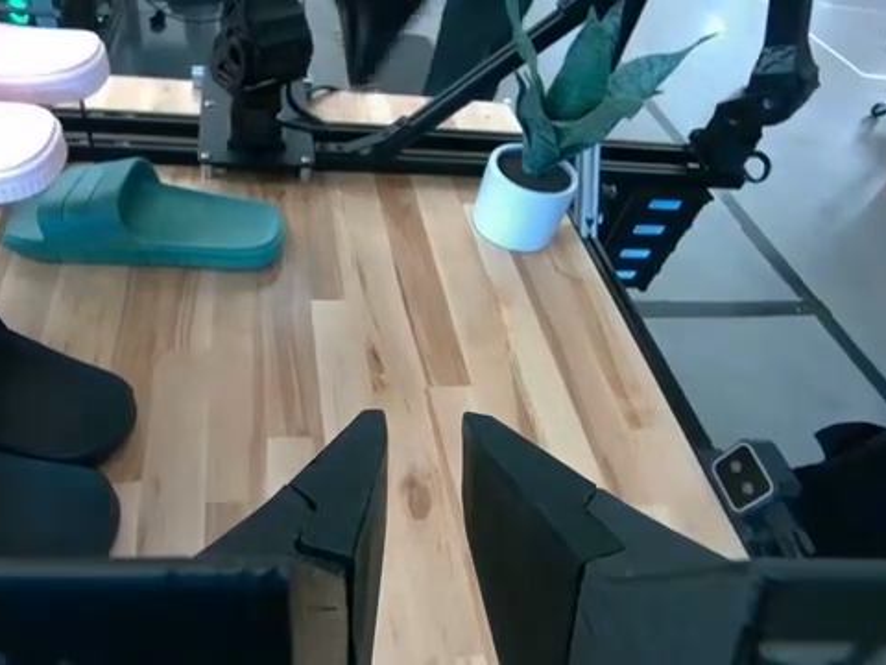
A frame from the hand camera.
Right or left: which way to slide the gripper toward the black slides located at column 26, row 444?
left

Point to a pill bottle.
This photo doesn't show any pill bottle.

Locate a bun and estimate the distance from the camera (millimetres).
I can't see the bun here.

